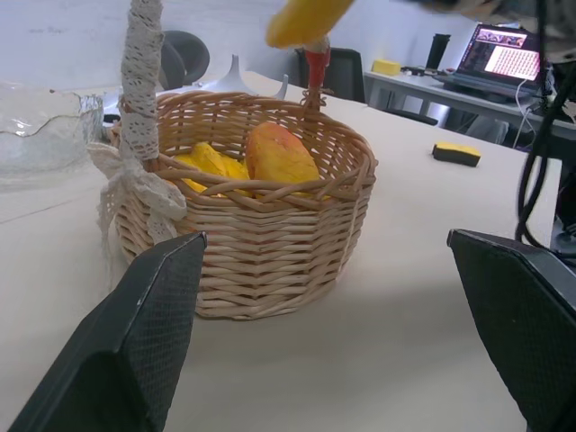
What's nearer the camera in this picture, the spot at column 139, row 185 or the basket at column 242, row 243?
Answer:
The spot at column 139, row 185, I think.
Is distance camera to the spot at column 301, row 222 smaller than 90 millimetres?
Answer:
no
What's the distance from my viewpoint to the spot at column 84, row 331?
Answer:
Its depth is about 5.9 centimetres.
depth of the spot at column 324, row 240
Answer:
Roughly 22.6 centimetres from the viewpoint.
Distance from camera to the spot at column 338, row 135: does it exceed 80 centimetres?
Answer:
no
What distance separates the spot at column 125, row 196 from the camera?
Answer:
Estimated at 18.9 centimetres.
